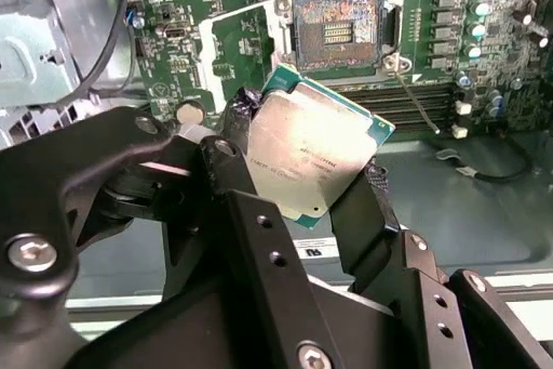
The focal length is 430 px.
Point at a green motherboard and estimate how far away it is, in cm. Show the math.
Position in the image: (441, 4)
Edges: (137, 29), (548, 29)
Span in the image = 548 - 137 = 411 px
Physical span: about 27.8 cm
Distance from the camera = focal length * physical span / span in the image = 430 * 27.8 / 411 = 29.1 cm
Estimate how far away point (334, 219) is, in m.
0.154
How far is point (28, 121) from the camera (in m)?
0.276
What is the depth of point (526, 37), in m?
0.289
